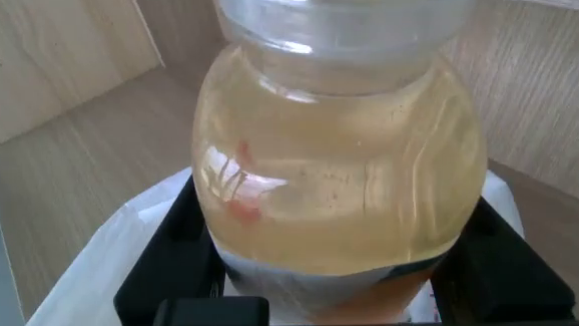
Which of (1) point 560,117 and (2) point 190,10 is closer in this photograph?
(1) point 560,117

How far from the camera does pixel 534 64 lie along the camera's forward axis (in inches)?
11.22

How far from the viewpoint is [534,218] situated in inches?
12.60

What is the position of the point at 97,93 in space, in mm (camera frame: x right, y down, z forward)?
(-358, -129, 602)

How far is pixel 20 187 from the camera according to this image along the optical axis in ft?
1.51

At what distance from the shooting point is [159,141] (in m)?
0.49

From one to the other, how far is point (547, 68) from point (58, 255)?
527 mm

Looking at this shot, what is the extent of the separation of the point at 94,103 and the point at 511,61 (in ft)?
2.11

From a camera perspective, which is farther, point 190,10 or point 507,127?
point 190,10

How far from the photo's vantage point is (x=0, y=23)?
1.535ft

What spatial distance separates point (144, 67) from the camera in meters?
0.62

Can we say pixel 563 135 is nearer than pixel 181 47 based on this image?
Yes

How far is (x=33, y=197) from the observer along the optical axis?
1.449 ft

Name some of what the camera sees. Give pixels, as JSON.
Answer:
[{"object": "bottle", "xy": [340, 178]}]

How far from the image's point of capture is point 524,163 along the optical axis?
0.34 m

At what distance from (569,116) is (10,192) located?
0.67 meters

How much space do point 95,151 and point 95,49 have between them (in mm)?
194

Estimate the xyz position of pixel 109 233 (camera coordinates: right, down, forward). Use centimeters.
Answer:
(-13.3, 5.2, 24.1)
